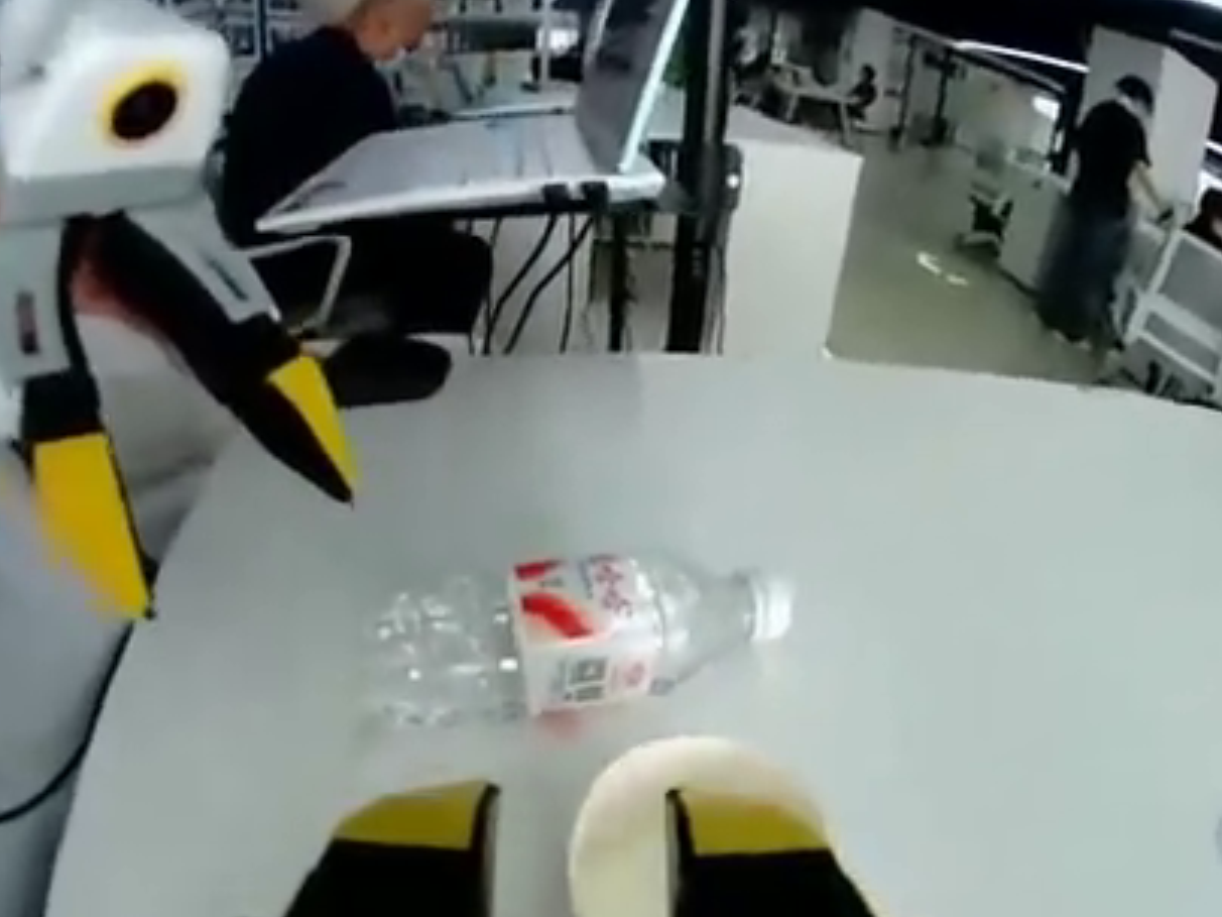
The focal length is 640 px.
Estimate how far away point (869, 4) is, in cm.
358.8
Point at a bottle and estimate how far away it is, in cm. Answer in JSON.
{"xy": [548, 637], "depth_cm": 22.3}
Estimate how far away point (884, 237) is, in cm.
336.9
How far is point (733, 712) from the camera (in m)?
0.26
